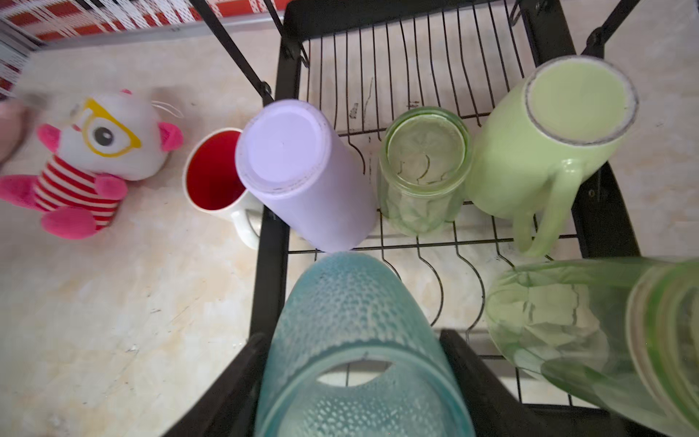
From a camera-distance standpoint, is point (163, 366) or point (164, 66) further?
point (164, 66)

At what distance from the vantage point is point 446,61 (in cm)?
30.4

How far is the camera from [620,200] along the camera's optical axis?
180 mm

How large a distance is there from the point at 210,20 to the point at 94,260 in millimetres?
372

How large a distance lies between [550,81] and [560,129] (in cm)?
3.0

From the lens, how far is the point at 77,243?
0.36m

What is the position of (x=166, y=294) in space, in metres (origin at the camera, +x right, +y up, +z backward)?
(-0.236, -0.094, -0.310)

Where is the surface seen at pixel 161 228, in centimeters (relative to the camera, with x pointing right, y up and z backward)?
(-26.4, -1.8, -33.8)

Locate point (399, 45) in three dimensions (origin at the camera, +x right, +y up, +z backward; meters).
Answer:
(0.063, 0.210, -0.326)

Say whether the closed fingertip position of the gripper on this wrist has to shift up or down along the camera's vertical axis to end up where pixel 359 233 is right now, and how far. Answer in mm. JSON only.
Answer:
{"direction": "up", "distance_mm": 34}

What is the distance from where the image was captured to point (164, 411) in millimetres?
272

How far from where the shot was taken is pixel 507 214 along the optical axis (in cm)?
20.9

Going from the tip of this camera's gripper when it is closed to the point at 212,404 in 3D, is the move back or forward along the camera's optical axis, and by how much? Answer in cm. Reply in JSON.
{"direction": "back", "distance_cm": 3.9}

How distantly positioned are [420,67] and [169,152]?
0.38 m

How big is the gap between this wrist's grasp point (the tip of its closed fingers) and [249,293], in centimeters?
23.2

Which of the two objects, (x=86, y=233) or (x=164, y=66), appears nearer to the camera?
(x=86, y=233)

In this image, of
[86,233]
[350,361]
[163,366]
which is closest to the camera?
[350,361]

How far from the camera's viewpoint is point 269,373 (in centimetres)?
6.8

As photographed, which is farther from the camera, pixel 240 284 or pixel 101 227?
pixel 101 227

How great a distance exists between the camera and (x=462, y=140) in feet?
0.55

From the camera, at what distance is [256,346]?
77 mm

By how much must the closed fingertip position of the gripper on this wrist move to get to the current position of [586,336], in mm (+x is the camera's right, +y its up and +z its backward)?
(111, -3, -21)

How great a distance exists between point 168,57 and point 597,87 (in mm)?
580

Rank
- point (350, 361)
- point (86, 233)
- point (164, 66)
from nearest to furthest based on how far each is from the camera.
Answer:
1. point (350, 361)
2. point (86, 233)
3. point (164, 66)

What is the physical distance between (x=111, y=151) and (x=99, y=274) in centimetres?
16.2

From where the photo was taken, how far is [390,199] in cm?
19.8

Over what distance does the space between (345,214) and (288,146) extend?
67 mm
